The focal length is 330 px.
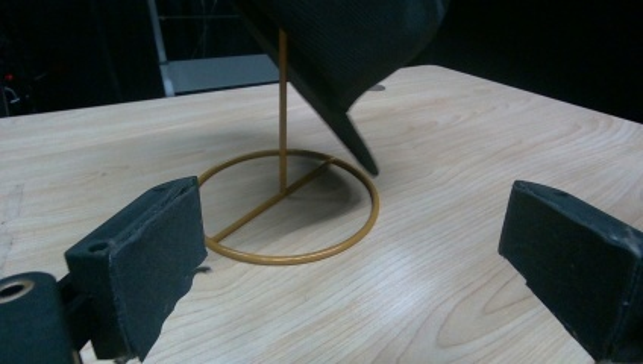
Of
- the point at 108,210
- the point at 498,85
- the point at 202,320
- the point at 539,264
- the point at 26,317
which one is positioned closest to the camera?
the point at 26,317

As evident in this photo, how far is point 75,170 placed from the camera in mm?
303

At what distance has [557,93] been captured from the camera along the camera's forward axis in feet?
3.249

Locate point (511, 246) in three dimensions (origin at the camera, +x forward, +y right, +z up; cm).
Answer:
(8.8, 5.1, -1.7)

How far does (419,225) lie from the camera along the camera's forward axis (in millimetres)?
254

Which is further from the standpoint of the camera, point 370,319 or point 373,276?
point 373,276

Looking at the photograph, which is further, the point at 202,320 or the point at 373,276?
the point at 373,276

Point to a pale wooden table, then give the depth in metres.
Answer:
[470,152], 0.367 metres

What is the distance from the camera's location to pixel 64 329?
5.2 centimetres

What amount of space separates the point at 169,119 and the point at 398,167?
11.53 inches

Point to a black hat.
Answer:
(341, 52)

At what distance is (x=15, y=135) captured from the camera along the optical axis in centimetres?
35.9

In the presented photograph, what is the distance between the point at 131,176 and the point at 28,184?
3.22 inches

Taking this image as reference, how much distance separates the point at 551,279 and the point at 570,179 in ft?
1.045

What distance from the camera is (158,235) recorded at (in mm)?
71

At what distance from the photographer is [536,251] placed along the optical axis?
79 millimetres

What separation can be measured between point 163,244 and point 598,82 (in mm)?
1165

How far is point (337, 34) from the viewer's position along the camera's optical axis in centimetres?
18.1

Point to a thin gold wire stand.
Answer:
(288, 205)

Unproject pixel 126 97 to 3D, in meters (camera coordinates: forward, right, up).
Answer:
(1.452, -0.861, 0.373)
